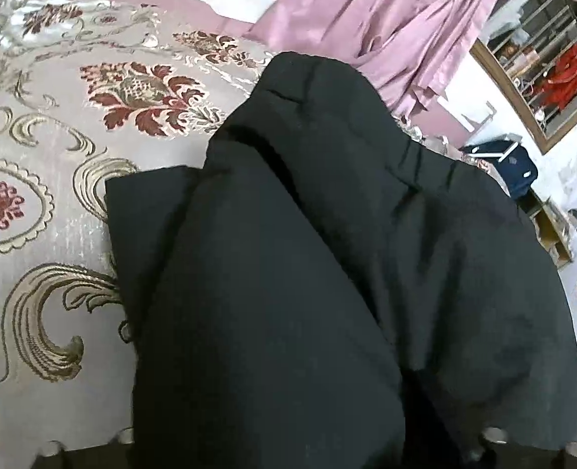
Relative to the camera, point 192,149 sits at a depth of 23.8 cm.
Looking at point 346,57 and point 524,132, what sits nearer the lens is point 346,57.
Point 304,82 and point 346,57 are 87.9 cm apart.
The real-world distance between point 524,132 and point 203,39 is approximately 147.6 cm.
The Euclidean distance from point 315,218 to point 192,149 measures 14.1 cm.
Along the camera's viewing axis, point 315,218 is 15.1 cm out.
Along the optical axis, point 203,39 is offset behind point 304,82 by 36.9 cm.
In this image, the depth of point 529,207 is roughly 105.0 cm.
